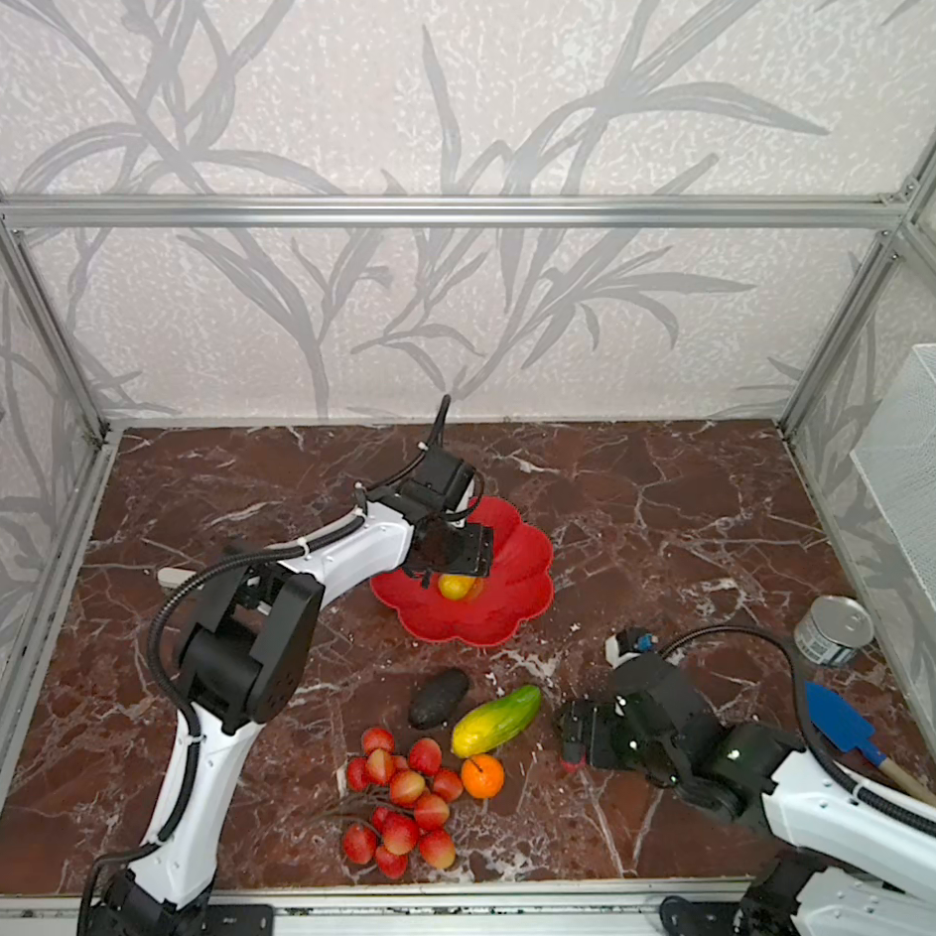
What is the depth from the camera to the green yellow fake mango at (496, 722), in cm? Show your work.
Edges: (451, 750), (542, 694)
Real size: about 13.0 cm
Size in the image = sqrt((542 - 451)^2 + (750 - 694)^2) = 107 px
Focal length: about 730 px
Distance = focal length * real size / size in the image = 730 * 13.0 / 107 = 88.7 cm
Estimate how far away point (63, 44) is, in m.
0.82
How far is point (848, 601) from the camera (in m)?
0.95
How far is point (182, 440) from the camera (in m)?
1.22
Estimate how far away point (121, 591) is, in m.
1.03
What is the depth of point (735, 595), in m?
1.03
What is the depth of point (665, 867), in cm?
80.9
